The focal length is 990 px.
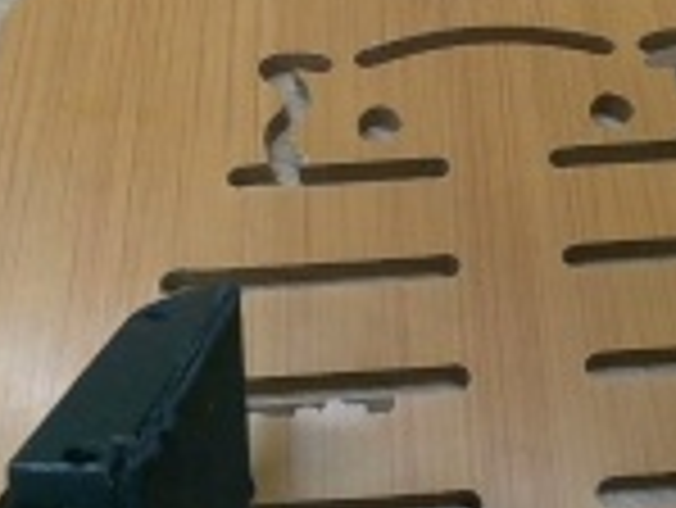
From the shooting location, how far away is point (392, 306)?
105 millimetres

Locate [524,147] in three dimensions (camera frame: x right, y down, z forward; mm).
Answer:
(23, -13, 119)

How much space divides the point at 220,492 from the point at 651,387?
0.145 feet

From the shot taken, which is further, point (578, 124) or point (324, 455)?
point (578, 124)

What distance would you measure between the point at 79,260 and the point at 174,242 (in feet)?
0.04

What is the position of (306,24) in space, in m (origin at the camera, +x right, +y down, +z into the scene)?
(-0.004, -0.031, 0.138)

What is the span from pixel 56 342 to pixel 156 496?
0.04m

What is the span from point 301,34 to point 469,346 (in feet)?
0.18

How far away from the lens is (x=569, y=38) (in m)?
0.13

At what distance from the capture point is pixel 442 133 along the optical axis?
0.399 feet

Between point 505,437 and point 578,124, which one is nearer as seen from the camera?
point 505,437

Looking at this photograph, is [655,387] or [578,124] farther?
[578,124]

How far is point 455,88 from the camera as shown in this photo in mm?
127

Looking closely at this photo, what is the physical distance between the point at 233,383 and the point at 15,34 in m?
0.08

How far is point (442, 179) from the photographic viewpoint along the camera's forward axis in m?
0.12

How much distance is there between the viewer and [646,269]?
0.342 ft

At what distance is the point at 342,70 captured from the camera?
0.13 metres

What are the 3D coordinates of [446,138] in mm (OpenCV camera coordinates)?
(14, -14, 121)

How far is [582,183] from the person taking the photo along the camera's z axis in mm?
113

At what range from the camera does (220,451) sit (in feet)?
0.27

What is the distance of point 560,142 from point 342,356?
3.9 cm
